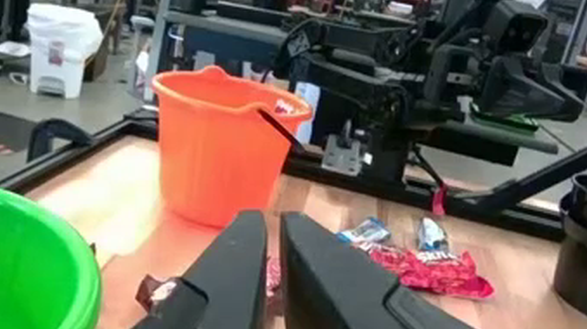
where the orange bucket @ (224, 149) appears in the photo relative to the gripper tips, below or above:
above
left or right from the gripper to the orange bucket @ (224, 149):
left
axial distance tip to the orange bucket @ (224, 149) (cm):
40.0
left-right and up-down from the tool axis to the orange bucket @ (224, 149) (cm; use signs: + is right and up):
-1.1, -13.7
